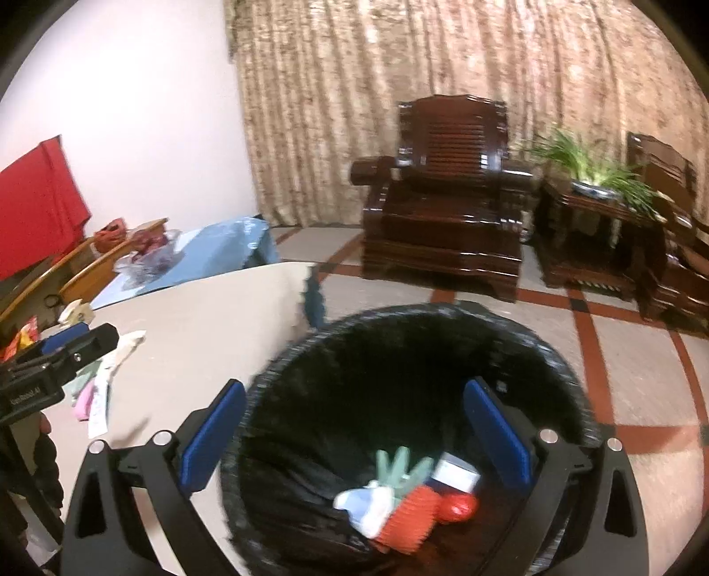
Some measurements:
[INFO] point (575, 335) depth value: 87 centimeters
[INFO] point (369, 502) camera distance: 32 centimeters
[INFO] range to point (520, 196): 95 centimeters
